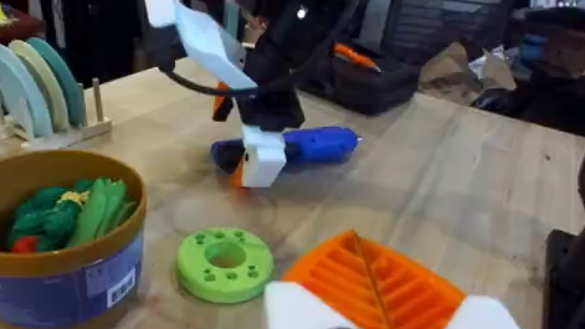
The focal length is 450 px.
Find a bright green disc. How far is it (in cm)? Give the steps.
Position in the image: (226, 262)
Endpoints: (176, 261), (273, 269)
Size in the image = √((273 − 176)² + (269 − 261)²) = 97 px
True size ≈ 8.6 cm
Depth = focal length × true size ÷ size in the image = 450 × 8.6 ÷ 97 = 39.9 cm
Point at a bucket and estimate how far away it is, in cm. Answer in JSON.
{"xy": [55, 294], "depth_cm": 29.5}
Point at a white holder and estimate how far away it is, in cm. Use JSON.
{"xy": [77, 134], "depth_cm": 59.4}
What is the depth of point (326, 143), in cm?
59.6
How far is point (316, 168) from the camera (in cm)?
61.2
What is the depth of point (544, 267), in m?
0.484
